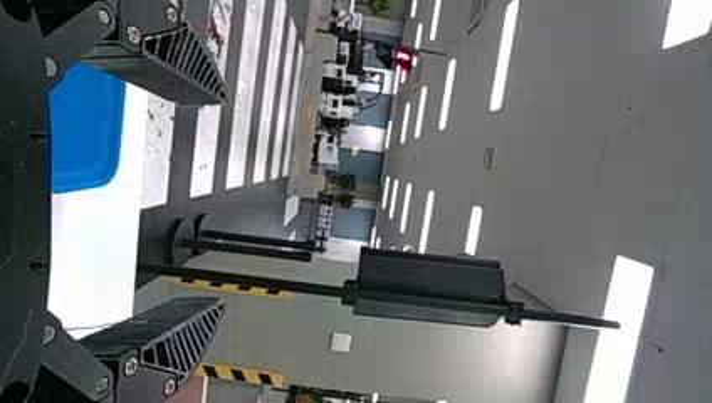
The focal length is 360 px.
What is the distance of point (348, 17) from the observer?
7.267 metres

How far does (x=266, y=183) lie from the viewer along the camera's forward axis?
458.0 centimetres

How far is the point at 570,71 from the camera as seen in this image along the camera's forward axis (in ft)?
9.298

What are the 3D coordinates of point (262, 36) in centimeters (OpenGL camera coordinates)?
(-92.3, 160.6, -355.2)

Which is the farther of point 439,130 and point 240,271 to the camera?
point 439,130

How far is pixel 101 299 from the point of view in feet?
1.475

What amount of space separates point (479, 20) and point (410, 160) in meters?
3.998

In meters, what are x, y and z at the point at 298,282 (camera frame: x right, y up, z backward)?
(-0.265, -0.377, -1.638)

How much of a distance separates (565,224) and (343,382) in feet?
6.324

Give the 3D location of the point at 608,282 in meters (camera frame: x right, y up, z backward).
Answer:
(1.504, -0.499, -2.152)

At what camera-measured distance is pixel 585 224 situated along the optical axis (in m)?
2.432

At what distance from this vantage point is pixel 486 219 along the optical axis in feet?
13.418

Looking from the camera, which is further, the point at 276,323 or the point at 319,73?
the point at 319,73

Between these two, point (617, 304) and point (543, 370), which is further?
point (543, 370)

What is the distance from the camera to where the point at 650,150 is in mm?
1985

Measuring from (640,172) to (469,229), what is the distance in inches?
100.88

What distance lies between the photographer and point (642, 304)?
1.887m

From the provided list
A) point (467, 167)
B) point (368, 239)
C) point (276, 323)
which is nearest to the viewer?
point (276, 323)

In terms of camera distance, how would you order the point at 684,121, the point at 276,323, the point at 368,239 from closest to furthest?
the point at 684,121 < the point at 276,323 < the point at 368,239

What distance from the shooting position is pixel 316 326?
235.4 cm

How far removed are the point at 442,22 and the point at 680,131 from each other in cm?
648.3

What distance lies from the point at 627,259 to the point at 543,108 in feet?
5.241

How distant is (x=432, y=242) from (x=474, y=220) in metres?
1.672
